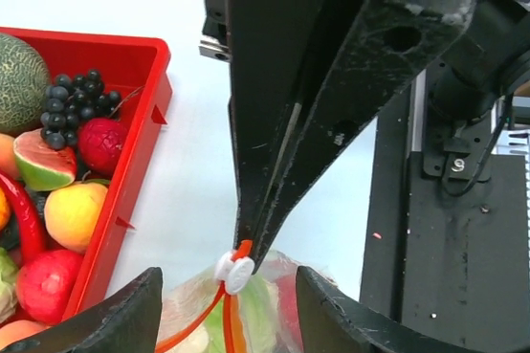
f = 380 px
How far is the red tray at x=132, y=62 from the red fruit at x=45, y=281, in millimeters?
Best guess: 289 millimeters.
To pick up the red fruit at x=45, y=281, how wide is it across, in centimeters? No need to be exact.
About 6 centimeters across.
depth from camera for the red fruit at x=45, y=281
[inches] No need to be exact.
It's roughly 14 inches from the lens.
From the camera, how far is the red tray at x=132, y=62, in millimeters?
It's 470 millimeters away.
